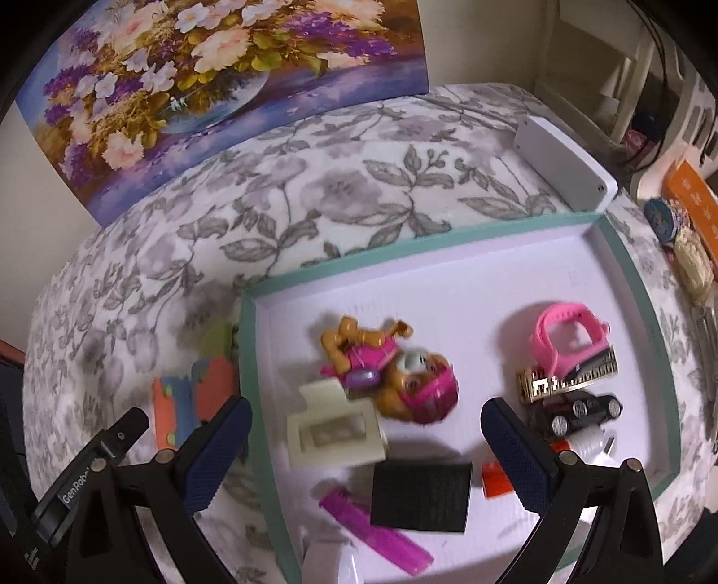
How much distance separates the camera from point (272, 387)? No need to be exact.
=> 17 centimeters
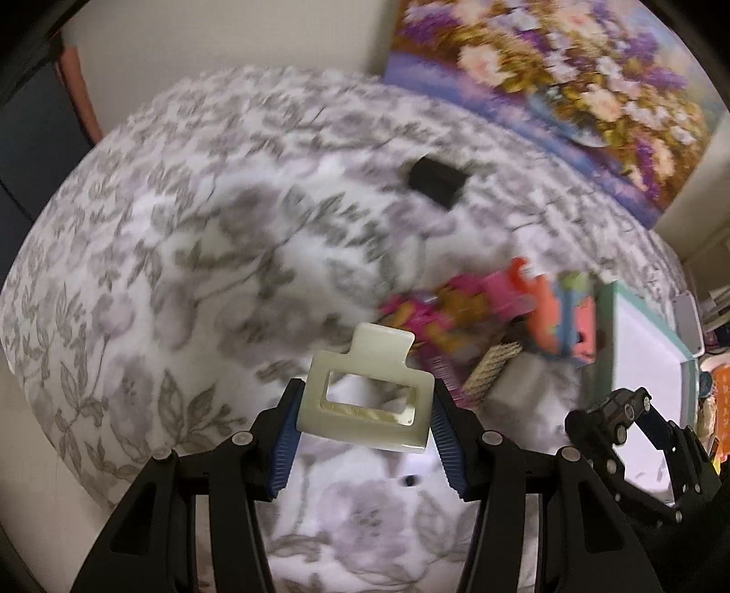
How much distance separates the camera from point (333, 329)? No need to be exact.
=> 20 centimeters
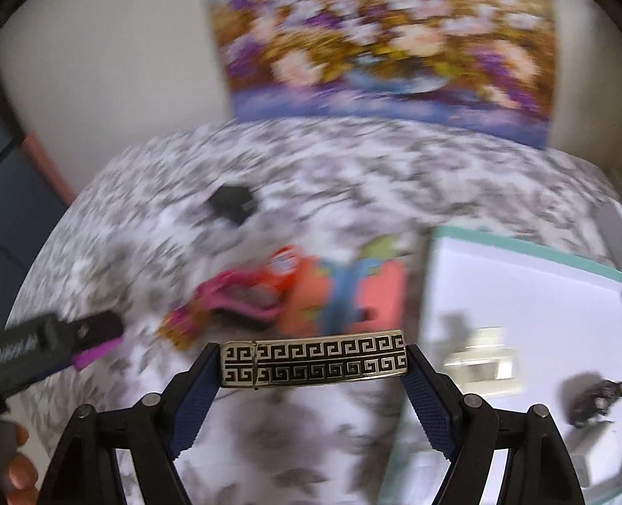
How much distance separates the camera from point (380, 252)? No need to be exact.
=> 22 centimeters
